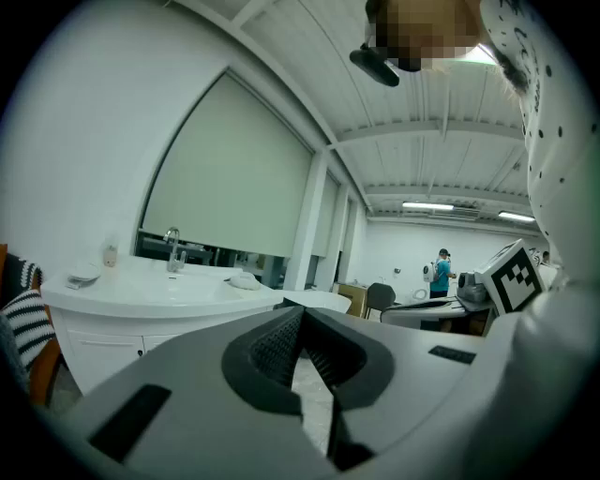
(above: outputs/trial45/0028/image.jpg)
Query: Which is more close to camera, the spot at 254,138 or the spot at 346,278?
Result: Closer: the spot at 254,138
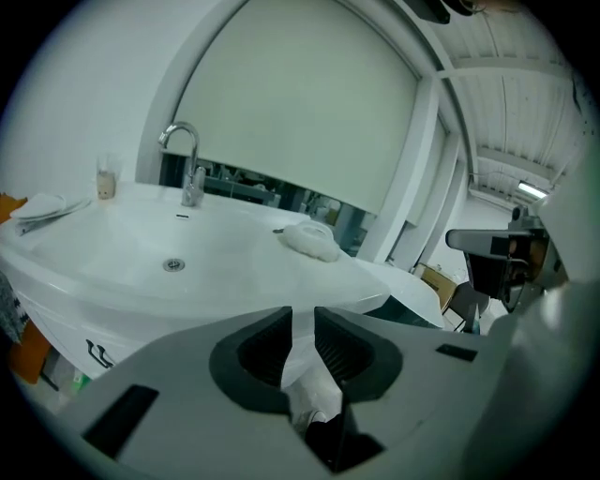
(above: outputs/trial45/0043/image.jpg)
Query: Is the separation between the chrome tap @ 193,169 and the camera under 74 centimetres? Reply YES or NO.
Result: YES.
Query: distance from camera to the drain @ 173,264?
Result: 33 centimetres from the camera.
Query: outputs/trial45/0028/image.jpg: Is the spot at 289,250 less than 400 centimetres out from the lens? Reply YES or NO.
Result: YES.
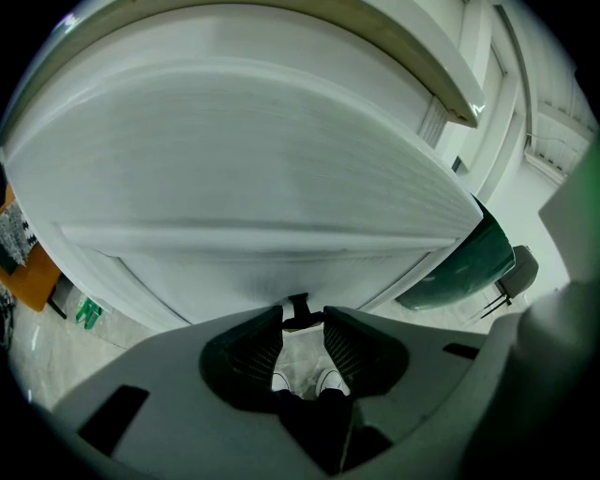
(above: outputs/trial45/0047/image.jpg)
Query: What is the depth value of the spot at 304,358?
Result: The spot at 304,358 sits about 45 centimetres away.
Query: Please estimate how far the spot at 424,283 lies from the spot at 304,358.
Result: Best guess: 71 centimetres.
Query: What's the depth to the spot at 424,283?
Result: It's roughly 61 centimetres from the lens.
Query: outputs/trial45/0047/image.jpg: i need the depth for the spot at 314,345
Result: Its depth is about 49 centimetres.
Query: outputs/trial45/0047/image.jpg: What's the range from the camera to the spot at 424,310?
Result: I'd say 74 centimetres.
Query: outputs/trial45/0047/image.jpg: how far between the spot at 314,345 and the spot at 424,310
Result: Somewhere around 85 centimetres.
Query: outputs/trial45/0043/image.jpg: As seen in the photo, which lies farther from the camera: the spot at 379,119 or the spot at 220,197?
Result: Looks like the spot at 379,119.
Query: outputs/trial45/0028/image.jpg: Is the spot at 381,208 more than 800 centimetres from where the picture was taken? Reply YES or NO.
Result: NO.
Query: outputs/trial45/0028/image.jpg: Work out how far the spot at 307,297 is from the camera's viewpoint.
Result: Roughly 146 centimetres.
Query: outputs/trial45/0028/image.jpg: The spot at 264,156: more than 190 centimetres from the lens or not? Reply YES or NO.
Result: NO.
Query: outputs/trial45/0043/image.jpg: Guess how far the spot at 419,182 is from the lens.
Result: It's about 101 centimetres away.
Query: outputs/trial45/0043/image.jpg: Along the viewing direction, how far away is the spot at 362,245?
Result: 129 centimetres from the camera.
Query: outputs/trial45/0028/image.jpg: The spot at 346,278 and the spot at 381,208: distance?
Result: Estimated: 252 centimetres.
